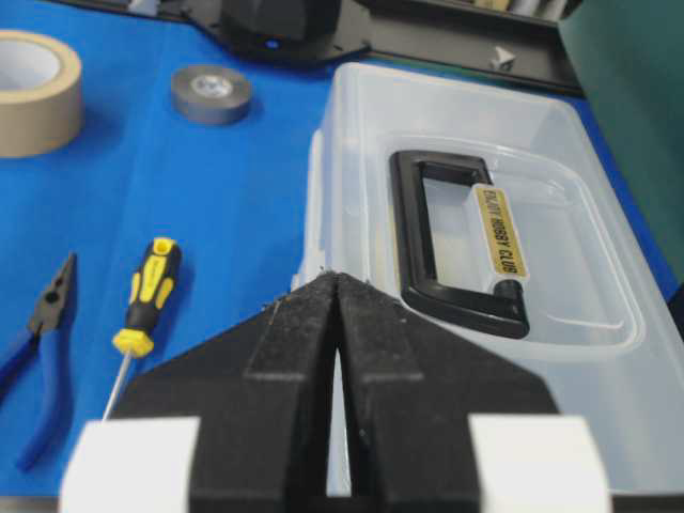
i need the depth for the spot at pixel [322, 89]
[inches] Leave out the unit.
22.8

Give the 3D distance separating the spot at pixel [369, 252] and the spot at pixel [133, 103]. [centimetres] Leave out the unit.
28.5

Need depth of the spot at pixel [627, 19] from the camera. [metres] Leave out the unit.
0.571

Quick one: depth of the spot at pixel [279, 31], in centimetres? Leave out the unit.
59.9

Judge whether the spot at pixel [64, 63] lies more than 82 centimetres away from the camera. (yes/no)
no

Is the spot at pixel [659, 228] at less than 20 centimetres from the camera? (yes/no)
no

